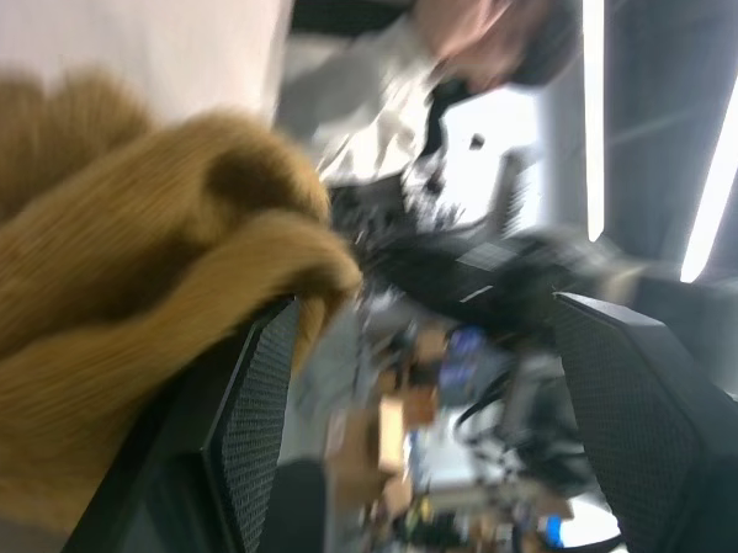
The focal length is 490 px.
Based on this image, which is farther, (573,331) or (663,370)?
(573,331)

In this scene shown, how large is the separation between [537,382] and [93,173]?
169 mm

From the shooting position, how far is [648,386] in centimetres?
6.5

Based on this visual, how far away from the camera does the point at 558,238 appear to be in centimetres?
20.6

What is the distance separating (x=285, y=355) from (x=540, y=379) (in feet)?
0.438

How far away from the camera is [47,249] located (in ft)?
0.212

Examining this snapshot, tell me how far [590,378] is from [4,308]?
0.091 meters

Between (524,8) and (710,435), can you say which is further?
(524,8)

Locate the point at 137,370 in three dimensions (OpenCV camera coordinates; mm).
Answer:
(-31, 12, 64)

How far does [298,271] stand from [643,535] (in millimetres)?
65

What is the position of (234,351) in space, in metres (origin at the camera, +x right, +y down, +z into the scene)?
(-0.019, 0.011, 0.070)

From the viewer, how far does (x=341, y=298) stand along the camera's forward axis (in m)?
0.101

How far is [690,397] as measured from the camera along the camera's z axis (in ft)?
0.199

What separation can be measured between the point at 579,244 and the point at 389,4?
860mm

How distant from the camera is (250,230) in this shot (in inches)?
3.11

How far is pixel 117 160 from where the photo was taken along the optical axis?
0.070m

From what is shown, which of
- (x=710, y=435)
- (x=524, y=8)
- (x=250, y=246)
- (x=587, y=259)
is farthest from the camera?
(x=524, y=8)

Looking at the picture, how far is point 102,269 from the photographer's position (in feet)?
0.226

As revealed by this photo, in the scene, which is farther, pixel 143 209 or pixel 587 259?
pixel 587 259

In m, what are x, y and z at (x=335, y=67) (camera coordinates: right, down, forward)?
(-0.062, -0.389, 0.891)

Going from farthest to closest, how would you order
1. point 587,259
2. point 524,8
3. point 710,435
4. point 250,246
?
point 524,8, point 587,259, point 250,246, point 710,435

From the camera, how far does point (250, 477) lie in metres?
0.070
